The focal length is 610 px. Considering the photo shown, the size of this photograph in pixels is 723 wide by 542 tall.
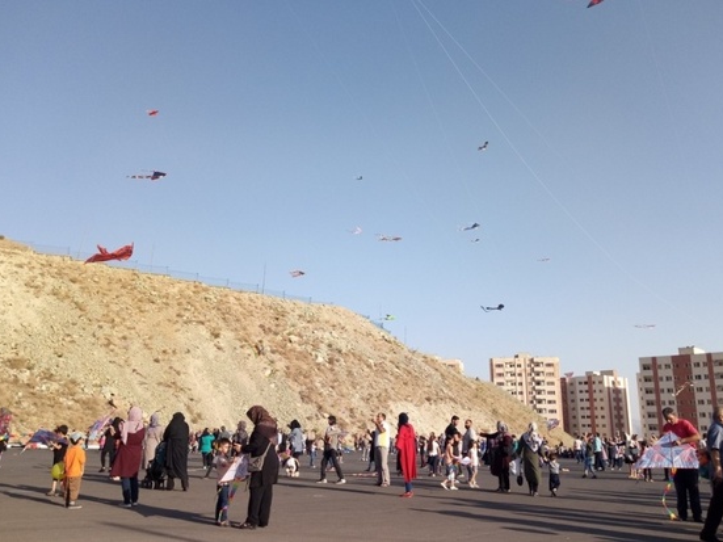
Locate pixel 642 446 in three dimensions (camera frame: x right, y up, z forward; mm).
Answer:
(11117, -6967, 23858)

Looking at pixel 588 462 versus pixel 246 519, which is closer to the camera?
pixel 246 519

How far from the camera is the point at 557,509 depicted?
11968 millimetres

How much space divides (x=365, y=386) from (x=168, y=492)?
156ft

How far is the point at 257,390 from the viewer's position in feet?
175

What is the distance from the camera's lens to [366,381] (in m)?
61.9

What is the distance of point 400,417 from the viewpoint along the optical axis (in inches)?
571

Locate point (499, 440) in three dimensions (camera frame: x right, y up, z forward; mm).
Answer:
(3633, -4466, 15941)

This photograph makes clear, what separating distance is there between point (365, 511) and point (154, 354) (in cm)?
4424

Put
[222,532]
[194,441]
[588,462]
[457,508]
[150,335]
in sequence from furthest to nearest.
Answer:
[150,335] → [194,441] → [588,462] → [457,508] → [222,532]

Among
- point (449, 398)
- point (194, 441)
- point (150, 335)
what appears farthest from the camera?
point (449, 398)

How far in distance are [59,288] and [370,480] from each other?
44.3 m

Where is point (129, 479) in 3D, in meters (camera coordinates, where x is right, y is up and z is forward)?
(-4.30, -3.86, 11.29)

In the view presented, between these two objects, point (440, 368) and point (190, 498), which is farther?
point (440, 368)

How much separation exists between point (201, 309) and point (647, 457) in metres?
55.3

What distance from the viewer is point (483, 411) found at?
6962 cm

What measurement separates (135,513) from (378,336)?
65.6 meters

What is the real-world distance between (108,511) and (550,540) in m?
7.38

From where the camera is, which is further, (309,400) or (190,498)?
(309,400)

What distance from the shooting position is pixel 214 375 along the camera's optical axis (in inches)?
2072

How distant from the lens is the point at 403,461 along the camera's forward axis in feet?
46.2

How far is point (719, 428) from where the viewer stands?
7.93m

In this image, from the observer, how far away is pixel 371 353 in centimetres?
6880
